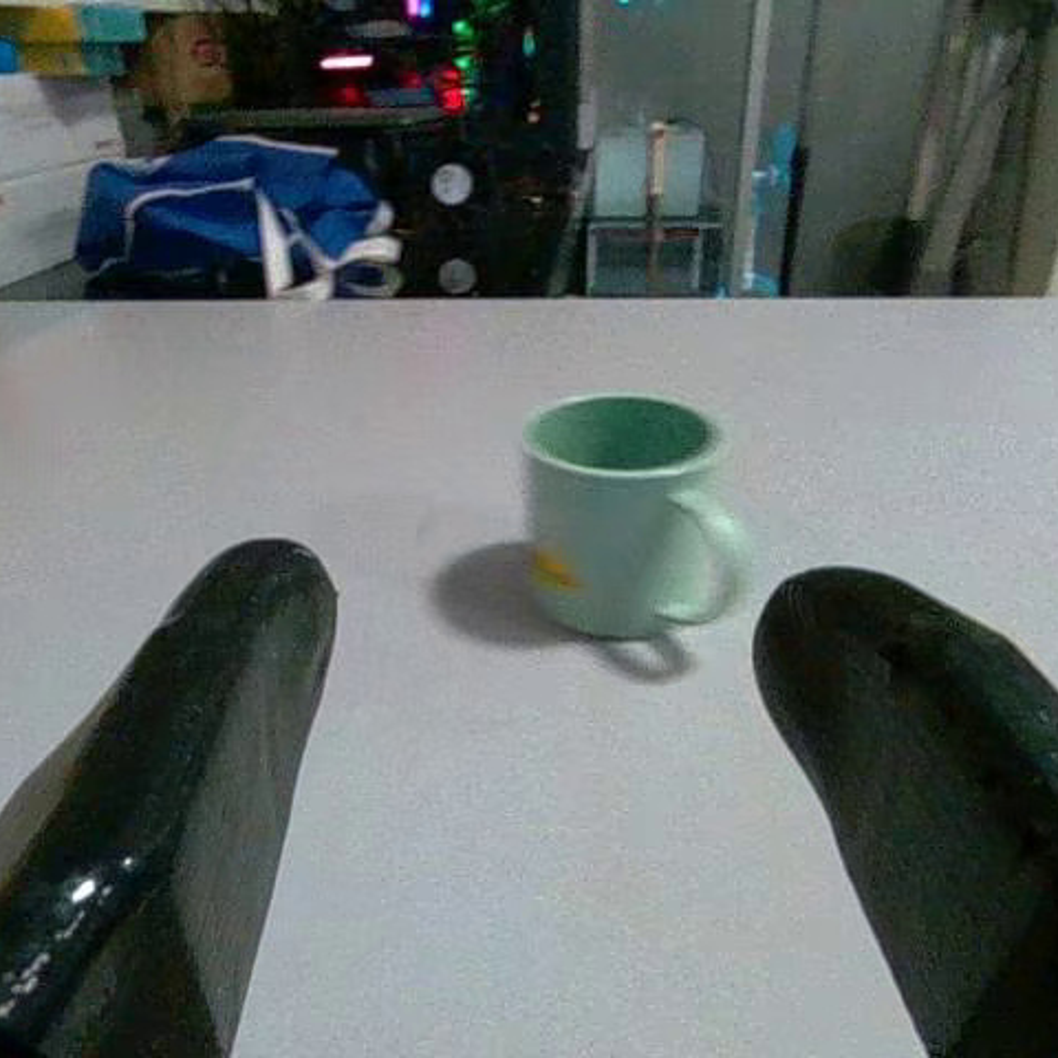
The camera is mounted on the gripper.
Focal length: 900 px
Judging by the image, how wide do you think the mug is?
Answer:
8 cm
